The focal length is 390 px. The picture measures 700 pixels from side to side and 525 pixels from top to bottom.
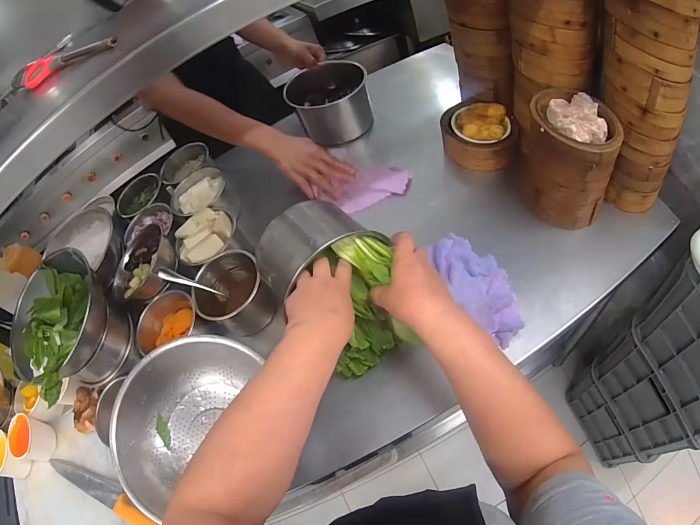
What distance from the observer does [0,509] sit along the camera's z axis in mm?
897

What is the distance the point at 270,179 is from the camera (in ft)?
2.755

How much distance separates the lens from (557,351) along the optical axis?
117.4cm

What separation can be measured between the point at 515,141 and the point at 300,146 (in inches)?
15.80

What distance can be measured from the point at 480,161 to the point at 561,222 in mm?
177

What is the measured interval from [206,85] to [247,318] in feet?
2.102

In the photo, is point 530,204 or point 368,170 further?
point 368,170

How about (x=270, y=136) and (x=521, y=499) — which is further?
(x=270, y=136)

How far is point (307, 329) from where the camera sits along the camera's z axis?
382mm

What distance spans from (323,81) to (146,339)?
66.1 centimetres

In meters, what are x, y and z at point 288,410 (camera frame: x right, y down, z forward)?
(-0.052, 0.131, 0.329)

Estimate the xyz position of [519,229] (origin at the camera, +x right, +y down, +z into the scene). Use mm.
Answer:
(302, -65, 652)

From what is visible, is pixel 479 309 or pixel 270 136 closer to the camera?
pixel 479 309

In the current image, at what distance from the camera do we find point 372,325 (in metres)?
0.510

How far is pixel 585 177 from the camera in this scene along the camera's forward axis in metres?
0.481

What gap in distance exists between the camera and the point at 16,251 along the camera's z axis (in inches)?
22.52

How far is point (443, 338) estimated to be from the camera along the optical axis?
1.270 feet

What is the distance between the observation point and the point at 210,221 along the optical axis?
654 mm

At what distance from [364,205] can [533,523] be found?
579 millimetres

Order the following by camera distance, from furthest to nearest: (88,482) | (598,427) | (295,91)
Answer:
(598,427) > (295,91) > (88,482)

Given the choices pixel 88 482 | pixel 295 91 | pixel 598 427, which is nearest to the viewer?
pixel 88 482

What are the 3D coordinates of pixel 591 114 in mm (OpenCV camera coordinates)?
(367, -226, 477)

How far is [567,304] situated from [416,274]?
0.260 m
